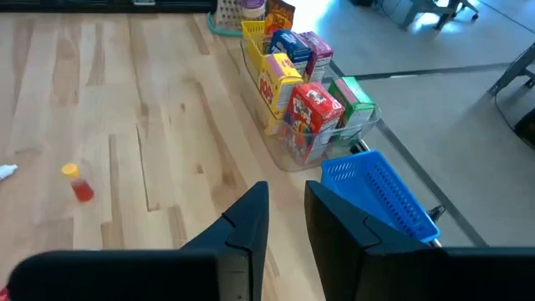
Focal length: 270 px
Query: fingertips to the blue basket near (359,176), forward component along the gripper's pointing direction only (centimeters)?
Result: 32.9 cm.
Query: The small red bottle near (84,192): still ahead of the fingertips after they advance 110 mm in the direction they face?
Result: Yep.
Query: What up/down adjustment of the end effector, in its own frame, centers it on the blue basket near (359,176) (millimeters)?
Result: 154 mm down.
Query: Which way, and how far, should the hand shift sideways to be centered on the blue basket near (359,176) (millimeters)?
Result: 151 mm to the right.
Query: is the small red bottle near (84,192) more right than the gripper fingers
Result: Nope.
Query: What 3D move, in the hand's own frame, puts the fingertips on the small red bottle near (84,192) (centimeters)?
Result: 24.9 cm to the left, 12.3 cm down and 21.7 cm forward.
